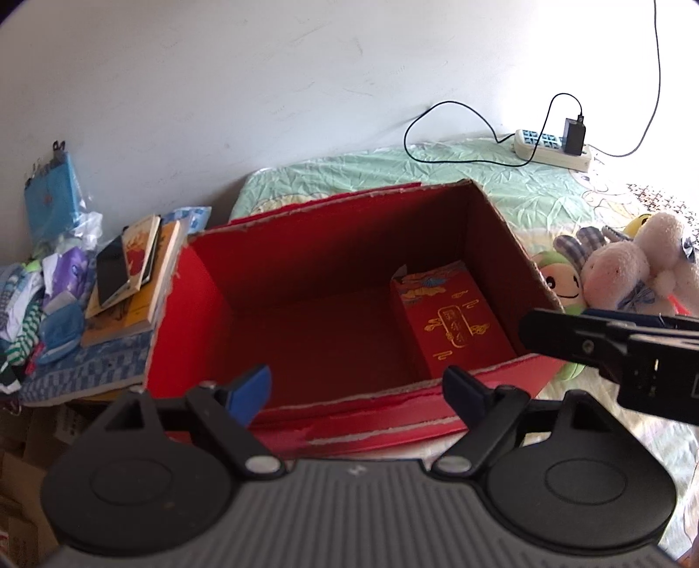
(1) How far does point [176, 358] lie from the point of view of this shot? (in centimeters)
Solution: 23.7 cm.
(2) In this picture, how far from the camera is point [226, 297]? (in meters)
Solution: 0.364 m.
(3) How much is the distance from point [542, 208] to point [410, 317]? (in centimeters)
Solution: 32.4 cm.
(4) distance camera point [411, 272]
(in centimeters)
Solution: 37.1 cm.
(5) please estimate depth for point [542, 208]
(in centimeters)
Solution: 44.9 cm.
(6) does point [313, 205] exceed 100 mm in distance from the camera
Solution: Yes.
